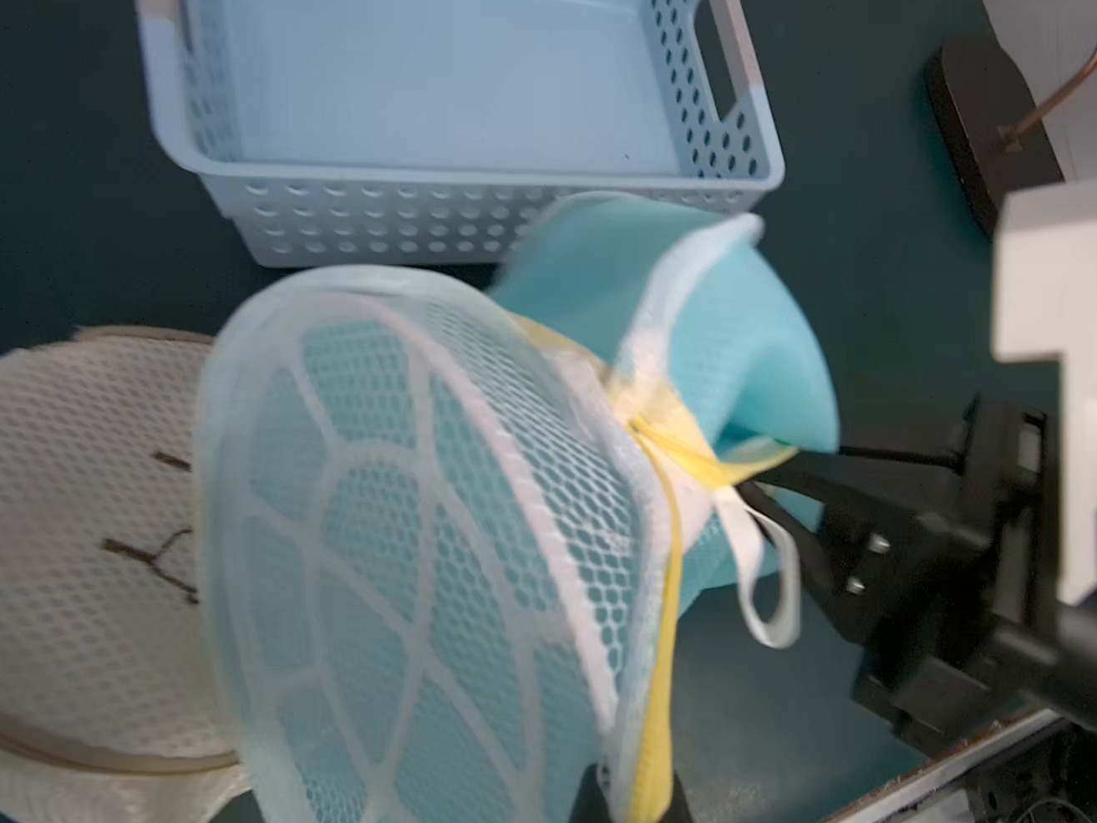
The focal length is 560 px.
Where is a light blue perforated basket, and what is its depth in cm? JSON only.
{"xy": [382, 130], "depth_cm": 32.8}
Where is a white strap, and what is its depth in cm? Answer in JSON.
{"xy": [733, 520], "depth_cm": 16.2}
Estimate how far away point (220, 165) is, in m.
0.22
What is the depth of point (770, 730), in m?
0.34
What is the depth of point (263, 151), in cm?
30.2
